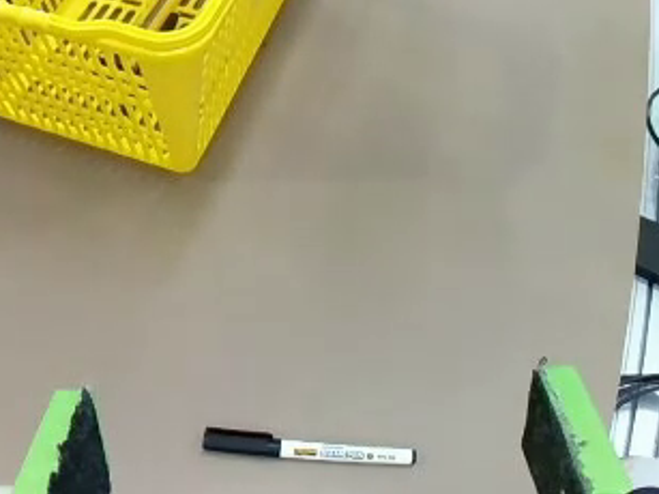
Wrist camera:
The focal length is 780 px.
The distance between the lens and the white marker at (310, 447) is 495mm.
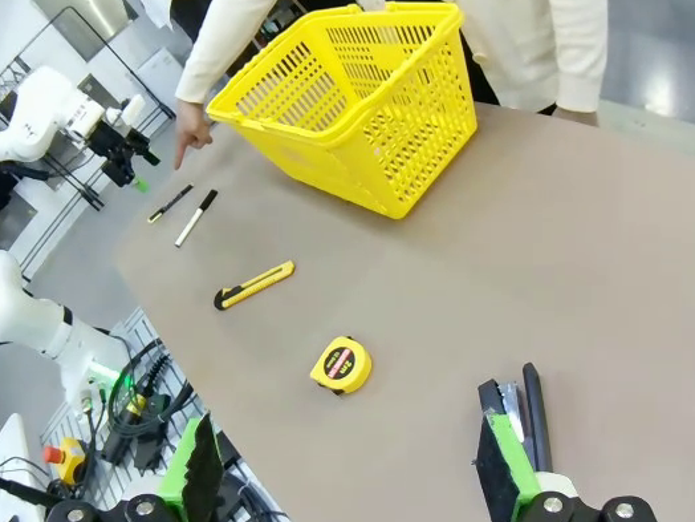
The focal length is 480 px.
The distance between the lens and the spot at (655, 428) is 334mm.
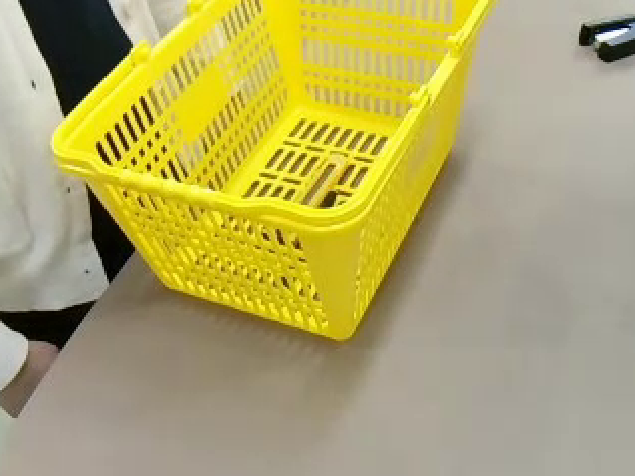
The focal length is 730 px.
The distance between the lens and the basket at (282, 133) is 791mm.
